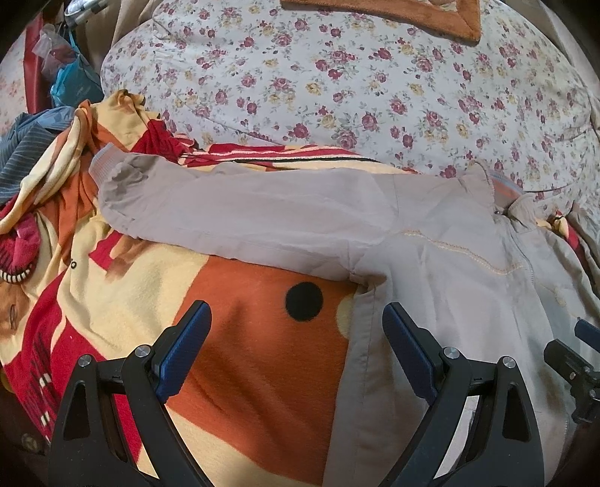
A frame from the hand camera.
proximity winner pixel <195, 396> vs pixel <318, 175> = pixel <195, 396>
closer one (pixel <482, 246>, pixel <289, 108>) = pixel <482, 246>
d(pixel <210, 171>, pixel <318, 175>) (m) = 0.143
